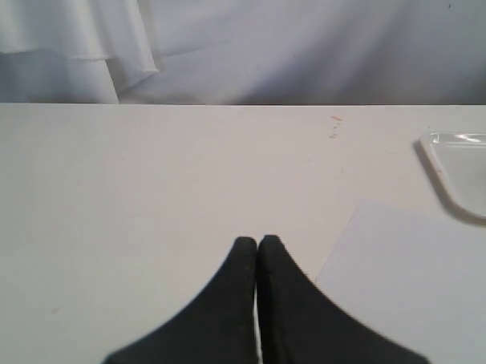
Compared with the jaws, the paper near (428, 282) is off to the right.
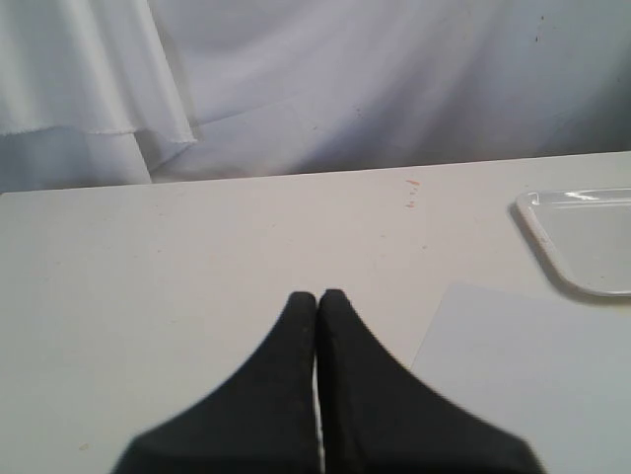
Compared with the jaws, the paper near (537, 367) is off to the right.
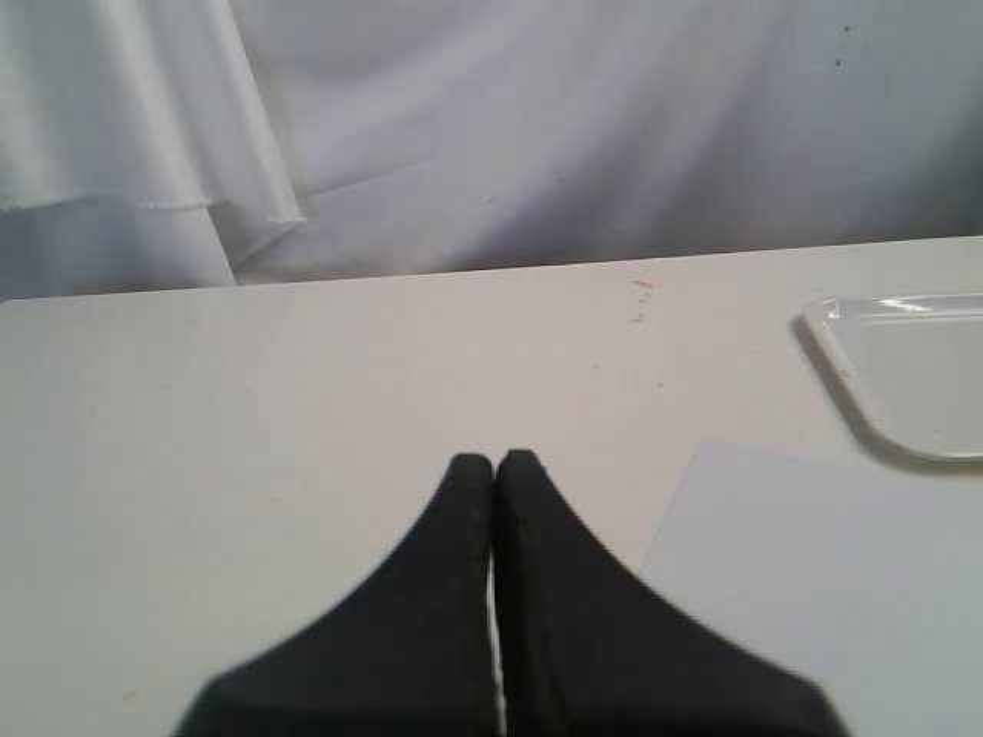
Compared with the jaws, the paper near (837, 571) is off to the right.
